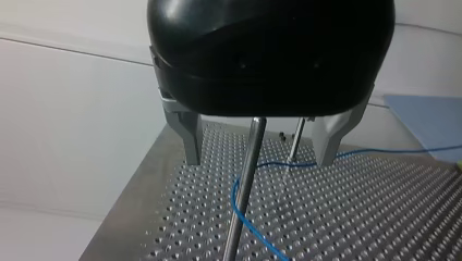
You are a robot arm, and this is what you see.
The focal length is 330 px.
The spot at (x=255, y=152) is 5.0 inches above the table.
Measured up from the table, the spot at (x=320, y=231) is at 0.0 inches.
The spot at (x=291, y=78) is 8.2 inches above the table.
